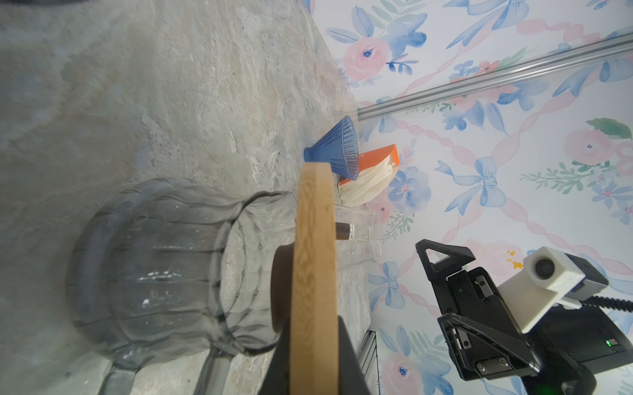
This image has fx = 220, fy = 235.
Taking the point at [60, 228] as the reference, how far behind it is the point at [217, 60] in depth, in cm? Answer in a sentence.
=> It's 10.6 cm deeper.
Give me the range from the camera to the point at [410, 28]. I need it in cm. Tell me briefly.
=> About 51.0 cm from the camera.
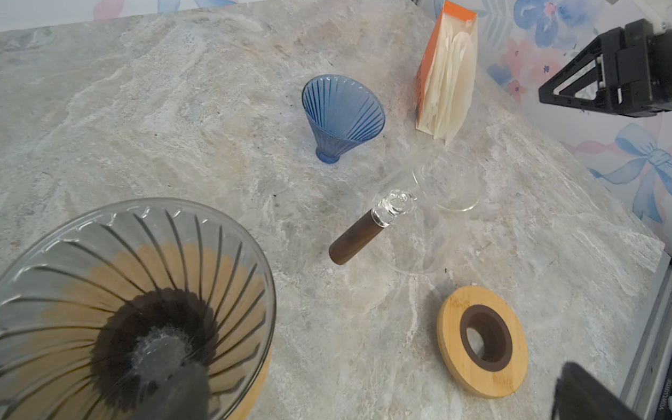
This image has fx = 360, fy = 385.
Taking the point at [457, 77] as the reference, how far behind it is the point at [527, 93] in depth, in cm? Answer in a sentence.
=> It's 20.3 cm deeper.
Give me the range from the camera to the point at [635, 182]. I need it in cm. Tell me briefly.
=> About 58.2 cm from the camera.
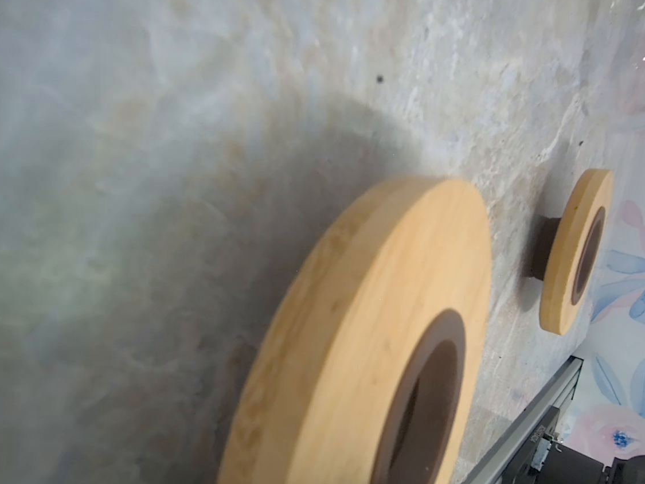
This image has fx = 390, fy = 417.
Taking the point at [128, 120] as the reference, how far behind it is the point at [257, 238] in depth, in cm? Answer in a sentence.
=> It's 2.1 cm deeper.
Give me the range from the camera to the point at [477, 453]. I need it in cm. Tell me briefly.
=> About 24.7 cm from the camera.
